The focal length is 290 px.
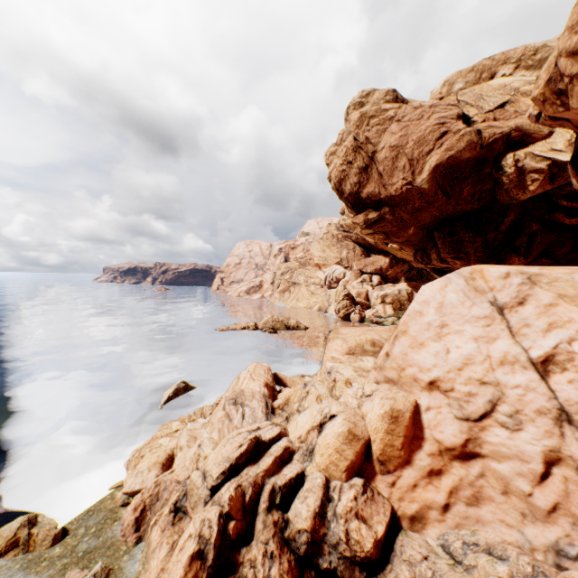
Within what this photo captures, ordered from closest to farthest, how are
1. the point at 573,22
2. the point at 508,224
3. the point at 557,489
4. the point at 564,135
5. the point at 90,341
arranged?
1. the point at 557,489
2. the point at 573,22
3. the point at 564,135
4. the point at 508,224
5. the point at 90,341

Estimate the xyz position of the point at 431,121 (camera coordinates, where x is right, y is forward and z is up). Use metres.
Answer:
(15.69, 31.88, 18.48)

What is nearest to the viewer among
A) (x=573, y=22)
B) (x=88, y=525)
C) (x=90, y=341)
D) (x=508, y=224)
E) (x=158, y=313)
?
(x=573, y=22)

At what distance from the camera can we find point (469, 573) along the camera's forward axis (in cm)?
633

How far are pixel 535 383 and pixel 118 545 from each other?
14201mm

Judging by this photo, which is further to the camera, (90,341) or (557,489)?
(90,341)

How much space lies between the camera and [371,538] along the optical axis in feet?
24.8

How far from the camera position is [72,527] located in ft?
37.7

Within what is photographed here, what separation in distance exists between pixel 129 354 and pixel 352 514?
34.8 metres

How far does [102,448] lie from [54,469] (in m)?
2.25

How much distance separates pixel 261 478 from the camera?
8.49 meters

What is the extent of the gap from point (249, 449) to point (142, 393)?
64.1 ft

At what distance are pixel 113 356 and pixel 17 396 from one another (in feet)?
37.6

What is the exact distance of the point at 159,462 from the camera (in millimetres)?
12117

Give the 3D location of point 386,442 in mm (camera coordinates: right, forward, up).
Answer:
(2848, 8477, -4490)

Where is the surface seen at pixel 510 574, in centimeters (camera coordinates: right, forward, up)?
(422, 550, -544)

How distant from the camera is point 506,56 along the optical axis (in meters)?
36.6

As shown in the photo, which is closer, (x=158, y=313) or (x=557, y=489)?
(x=557, y=489)

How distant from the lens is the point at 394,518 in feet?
27.5

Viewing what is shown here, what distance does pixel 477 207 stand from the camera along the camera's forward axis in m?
35.5

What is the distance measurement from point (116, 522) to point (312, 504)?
858 cm

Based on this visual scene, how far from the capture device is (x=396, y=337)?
941 cm

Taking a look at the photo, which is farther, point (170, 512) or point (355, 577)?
point (170, 512)
